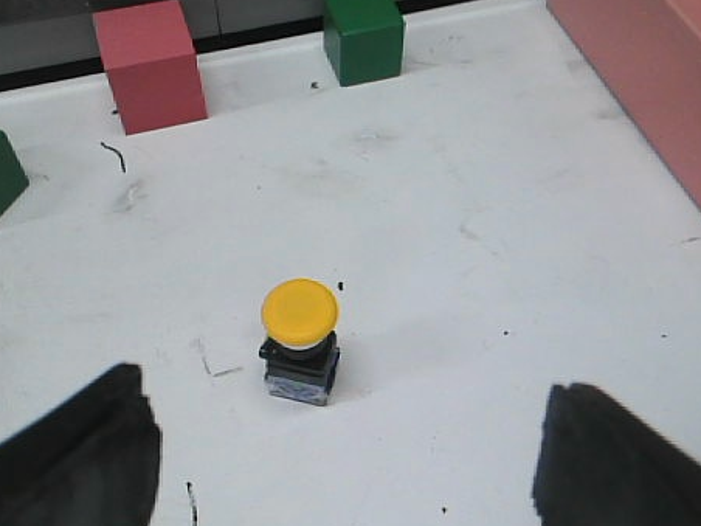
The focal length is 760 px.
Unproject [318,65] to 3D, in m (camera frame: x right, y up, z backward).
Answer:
(-0.024, 0.151, -0.583)

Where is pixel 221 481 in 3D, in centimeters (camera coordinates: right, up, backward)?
(-6.7, -11.3, -39.6)

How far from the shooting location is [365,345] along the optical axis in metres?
0.445

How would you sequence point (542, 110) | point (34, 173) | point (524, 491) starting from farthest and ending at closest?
point (542, 110) > point (34, 173) > point (524, 491)

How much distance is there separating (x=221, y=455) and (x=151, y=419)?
1.020ft

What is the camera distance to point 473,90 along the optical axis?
57.0 centimetres

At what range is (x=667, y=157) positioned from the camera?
52.0cm

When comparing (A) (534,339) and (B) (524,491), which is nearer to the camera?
(B) (524,491)

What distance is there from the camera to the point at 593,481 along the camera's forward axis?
9.6 centimetres

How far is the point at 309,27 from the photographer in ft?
1.982

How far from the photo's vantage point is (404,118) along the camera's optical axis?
0.554 meters

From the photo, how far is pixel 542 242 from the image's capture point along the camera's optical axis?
49.0 cm

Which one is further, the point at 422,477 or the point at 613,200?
the point at 613,200

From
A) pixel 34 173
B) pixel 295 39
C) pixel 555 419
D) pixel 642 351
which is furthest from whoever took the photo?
pixel 295 39

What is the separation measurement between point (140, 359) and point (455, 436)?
0.182m

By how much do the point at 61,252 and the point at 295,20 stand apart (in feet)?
0.841

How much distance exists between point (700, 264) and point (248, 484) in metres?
0.308

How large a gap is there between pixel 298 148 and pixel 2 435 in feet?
0.850

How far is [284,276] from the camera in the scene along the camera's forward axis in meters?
0.473

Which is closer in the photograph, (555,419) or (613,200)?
(555,419)

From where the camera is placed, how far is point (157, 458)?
11.0 cm

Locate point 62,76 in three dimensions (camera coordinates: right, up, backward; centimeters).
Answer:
(-21.5, 13.9, -57.5)

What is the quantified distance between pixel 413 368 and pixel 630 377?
0.124m
